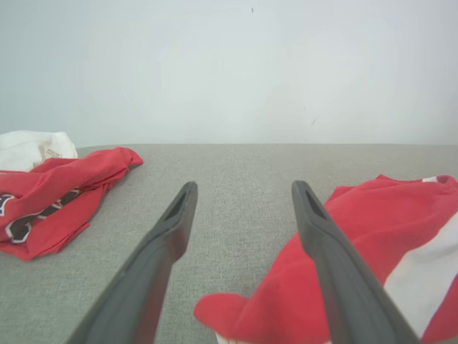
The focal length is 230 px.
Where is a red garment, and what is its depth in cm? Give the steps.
Location: (24, 211)
Edge pixels: (31, 170), (56, 252)
Size in the image = √((56 − 31)² + (252 − 170)²) = 86 px
Real size ≈ 8.2 cm
Depth = focal length × real size / size in the image = 230 × 8.2 / 86 = 21.9 cm
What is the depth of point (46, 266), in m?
0.211
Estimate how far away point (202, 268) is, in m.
0.213
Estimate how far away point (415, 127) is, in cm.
66.3
